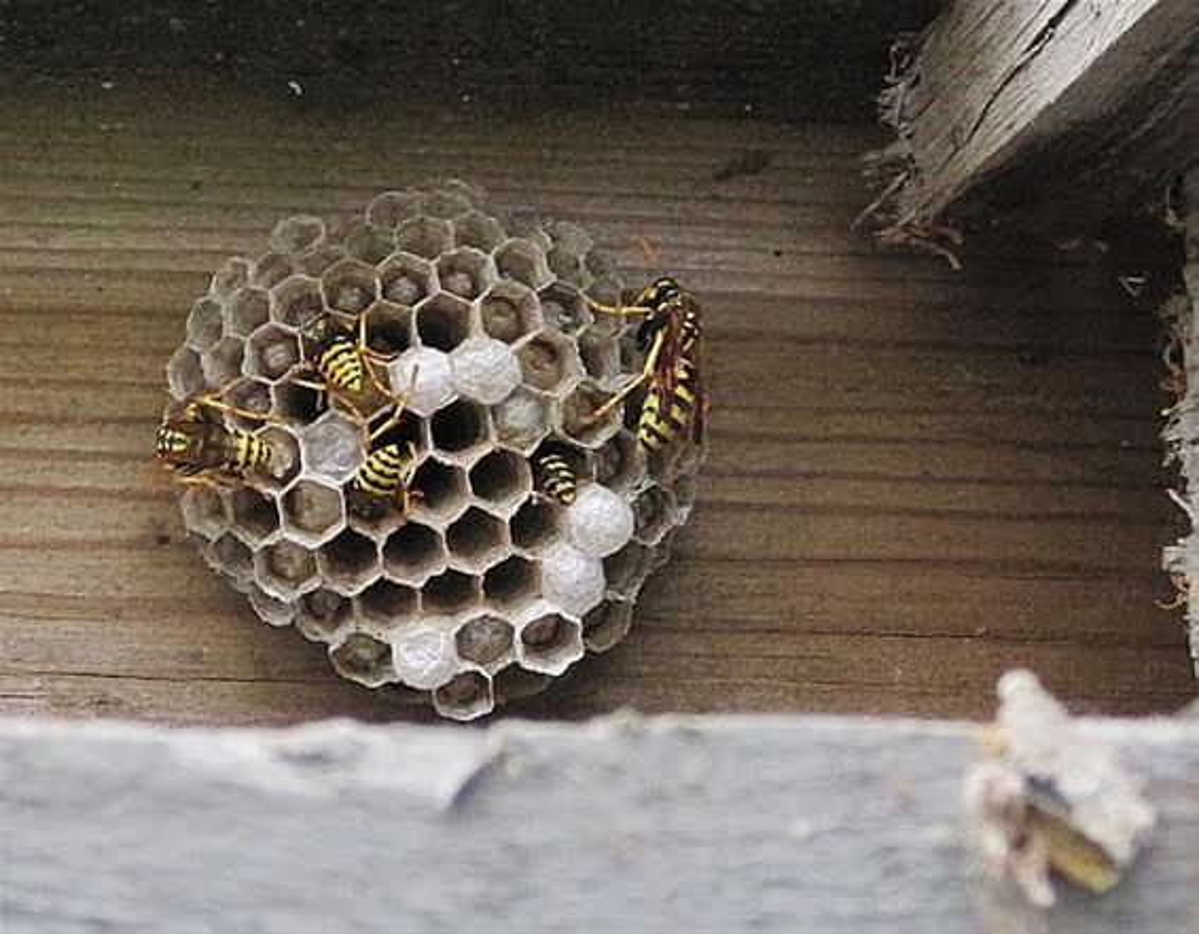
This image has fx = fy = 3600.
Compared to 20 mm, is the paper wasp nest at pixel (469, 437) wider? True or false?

true

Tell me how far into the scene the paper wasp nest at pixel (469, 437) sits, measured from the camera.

about 323 mm

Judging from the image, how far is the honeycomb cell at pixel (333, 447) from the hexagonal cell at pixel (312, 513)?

about 6 mm

